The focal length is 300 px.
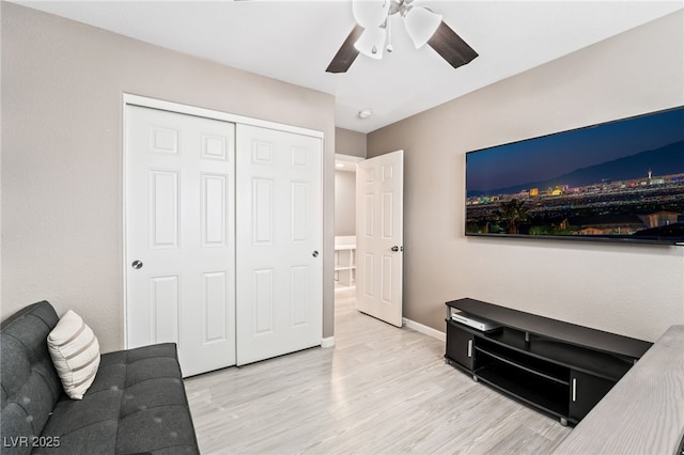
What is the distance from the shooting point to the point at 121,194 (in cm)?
213

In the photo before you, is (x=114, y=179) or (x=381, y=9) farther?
(x=114, y=179)

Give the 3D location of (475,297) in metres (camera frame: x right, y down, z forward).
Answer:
(1.28, 0.67, 2.90)

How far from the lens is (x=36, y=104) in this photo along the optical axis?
6.13ft

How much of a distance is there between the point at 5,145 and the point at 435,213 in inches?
134

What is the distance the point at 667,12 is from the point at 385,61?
1.71m

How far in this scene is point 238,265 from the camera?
2.62 metres

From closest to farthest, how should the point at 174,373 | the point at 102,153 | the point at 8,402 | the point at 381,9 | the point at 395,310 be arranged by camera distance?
the point at 8,402
the point at 381,9
the point at 174,373
the point at 102,153
the point at 395,310

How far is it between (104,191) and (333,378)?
219cm

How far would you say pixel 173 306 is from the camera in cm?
236

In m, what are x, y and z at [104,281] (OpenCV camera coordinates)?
(-1.64, 0.37, 2.08)

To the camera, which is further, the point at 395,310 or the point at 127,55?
the point at 395,310

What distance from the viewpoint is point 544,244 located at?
2.40m

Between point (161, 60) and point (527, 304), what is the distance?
11.4ft

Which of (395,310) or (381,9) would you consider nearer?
(381,9)

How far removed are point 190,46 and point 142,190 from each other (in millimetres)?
1134

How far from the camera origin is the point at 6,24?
179 centimetres

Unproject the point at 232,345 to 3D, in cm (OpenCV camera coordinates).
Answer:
(-95, 102, 262)

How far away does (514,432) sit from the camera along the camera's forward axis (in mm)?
1836

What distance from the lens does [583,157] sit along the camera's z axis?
84.5 inches

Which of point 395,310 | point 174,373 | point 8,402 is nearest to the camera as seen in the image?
point 8,402

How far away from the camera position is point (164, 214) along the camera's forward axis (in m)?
2.31

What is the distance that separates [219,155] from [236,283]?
110 cm
